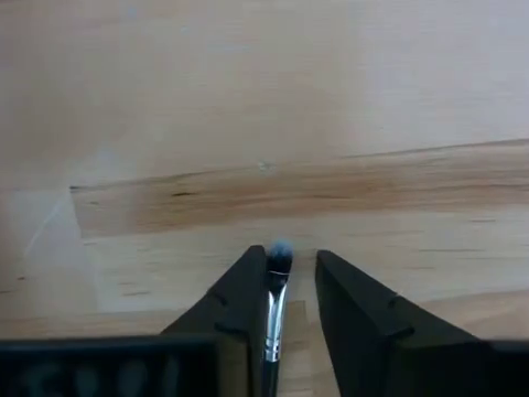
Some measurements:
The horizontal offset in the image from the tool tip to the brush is 5 mm to the left.
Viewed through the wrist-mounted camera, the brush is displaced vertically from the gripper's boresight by 3 mm up.
